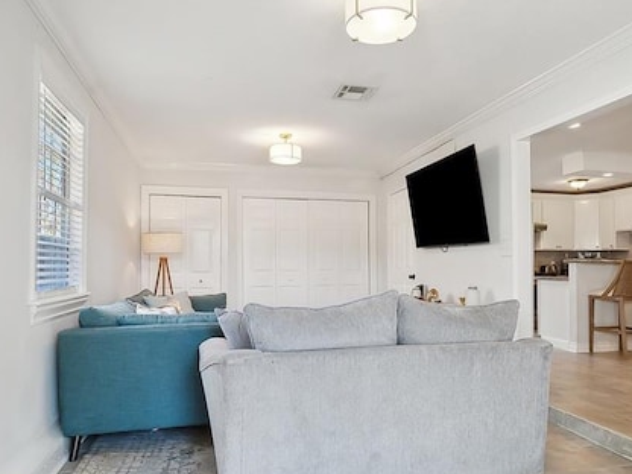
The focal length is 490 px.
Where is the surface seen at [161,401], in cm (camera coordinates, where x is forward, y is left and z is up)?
(272, 86, -93)

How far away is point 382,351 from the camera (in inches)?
78.1

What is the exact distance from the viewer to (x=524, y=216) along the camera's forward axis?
12.9 feet

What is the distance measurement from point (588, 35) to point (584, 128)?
2062 millimetres

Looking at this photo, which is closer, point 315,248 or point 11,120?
point 11,120

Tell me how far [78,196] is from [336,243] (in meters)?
4.14

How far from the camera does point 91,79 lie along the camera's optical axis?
3.52 metres

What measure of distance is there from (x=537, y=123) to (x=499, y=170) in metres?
0.56

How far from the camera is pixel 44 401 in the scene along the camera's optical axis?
8.27 ft

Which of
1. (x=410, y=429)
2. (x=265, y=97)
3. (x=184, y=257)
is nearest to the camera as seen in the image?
(x=410, y=429)

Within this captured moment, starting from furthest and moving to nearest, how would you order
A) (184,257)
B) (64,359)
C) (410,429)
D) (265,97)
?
1. (184,257)
2. (265,97)
3. (64,359)
4. (410,429)

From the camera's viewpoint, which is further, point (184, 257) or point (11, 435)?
point (184, 257)

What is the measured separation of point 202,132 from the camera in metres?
5.02

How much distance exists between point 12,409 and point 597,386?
3.91 m

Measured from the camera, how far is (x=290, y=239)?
6.83 meters

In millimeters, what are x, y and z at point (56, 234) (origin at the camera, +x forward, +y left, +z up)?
(2932, 1541, 10)

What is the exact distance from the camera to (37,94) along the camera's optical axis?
248 cm

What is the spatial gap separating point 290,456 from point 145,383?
1.19 metres

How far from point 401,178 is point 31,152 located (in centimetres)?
472

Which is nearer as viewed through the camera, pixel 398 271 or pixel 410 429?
pixel 410 429

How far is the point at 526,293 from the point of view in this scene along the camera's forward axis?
152 inches

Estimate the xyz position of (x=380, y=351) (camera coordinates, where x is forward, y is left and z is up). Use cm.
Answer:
(198, -27, -47)

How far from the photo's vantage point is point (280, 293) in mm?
6760
